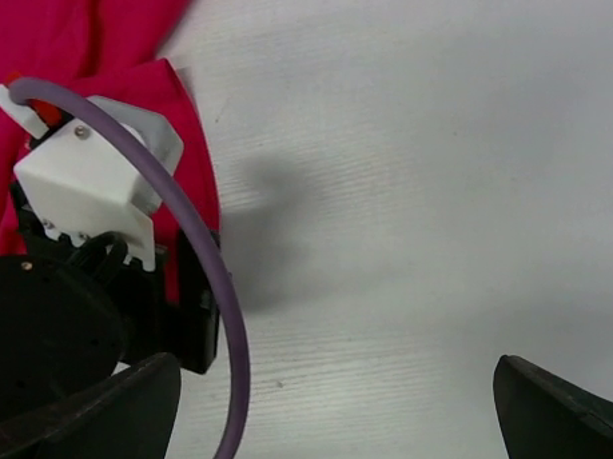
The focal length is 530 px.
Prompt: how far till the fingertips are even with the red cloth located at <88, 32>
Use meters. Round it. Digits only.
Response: 0.29

